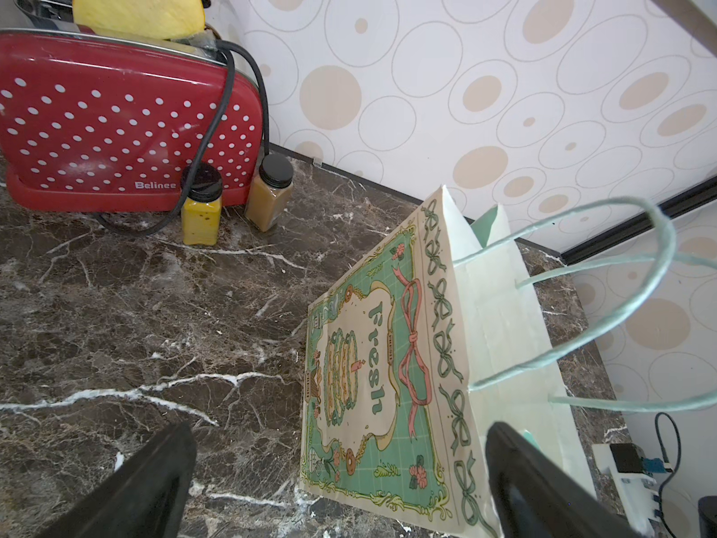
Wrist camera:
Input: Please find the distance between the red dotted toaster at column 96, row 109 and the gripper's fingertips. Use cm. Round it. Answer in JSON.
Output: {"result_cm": 33}
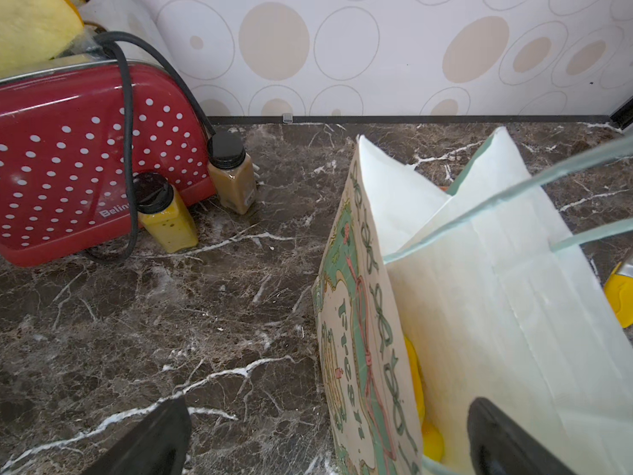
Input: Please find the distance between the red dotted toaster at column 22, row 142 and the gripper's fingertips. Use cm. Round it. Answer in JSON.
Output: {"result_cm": 33}
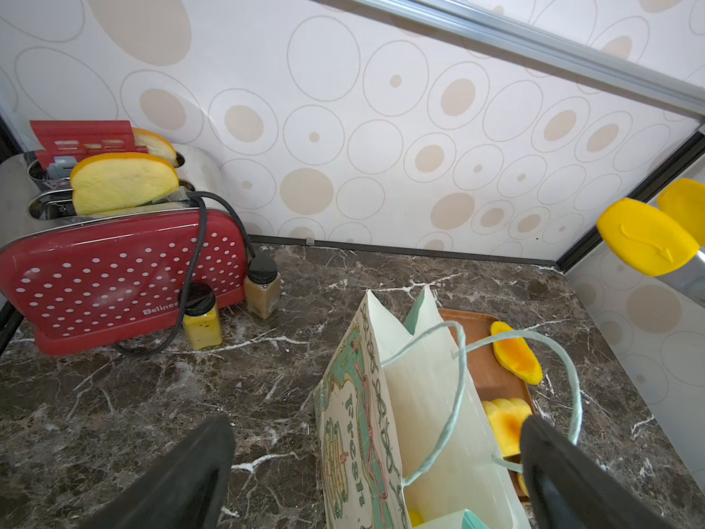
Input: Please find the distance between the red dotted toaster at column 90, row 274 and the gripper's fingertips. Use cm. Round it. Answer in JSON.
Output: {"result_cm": 40}
